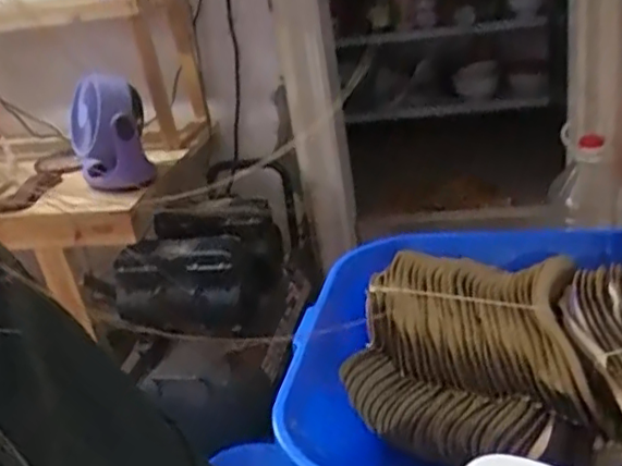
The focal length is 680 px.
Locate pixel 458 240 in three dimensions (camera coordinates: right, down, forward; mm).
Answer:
(215, 10, 995)

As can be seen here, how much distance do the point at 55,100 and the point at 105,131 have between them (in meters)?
0.365

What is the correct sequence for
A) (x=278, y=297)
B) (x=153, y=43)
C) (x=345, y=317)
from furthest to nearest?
(x=278, y=297)
(x=153, y=43)
(x=345, y=317)

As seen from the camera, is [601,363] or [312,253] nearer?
[601,363]

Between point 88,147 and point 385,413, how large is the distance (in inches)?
37.04

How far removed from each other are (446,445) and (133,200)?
96.1 cm

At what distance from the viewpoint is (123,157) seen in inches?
55.19

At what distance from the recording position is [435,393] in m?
0.744

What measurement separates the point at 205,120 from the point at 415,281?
1.017 metres

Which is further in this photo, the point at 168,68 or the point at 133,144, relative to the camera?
the point at 168,68

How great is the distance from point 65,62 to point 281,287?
2.512ft

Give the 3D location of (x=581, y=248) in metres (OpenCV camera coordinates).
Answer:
(0.370, 0.022, 0.925)

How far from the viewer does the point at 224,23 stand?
1673 millimetres

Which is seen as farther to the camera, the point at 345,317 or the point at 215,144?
the point at 215,144

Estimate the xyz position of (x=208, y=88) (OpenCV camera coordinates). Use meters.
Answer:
(-0.268, -0.378, 1.803)

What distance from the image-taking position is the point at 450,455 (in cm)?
72.4

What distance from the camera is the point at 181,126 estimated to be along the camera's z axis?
1736mm

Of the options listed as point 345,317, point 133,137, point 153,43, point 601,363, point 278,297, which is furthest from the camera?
point 278,297

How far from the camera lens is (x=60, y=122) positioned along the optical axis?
1.679 meters

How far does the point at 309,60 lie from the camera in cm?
169.8

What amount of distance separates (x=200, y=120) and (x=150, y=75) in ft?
0.554

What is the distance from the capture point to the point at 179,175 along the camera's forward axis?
1693 mm

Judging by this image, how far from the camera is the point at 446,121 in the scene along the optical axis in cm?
243.1
